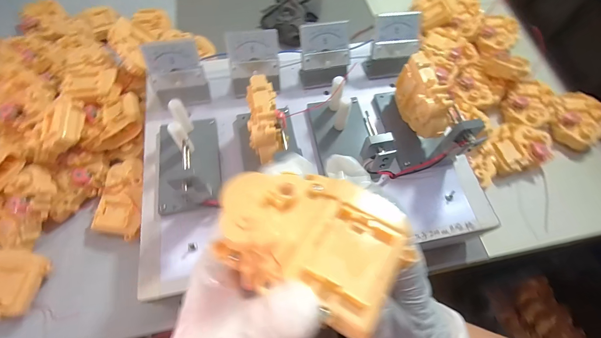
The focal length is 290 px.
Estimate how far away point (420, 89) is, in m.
0.324
